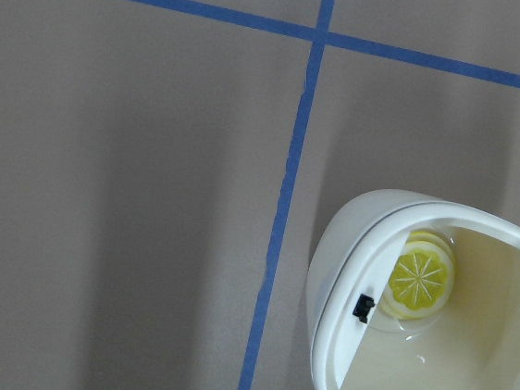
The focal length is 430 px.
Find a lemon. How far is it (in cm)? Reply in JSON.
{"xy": [420, 285], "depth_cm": 33.7}
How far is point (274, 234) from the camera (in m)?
0.346
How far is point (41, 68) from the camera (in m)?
0.328
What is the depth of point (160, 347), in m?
0.348
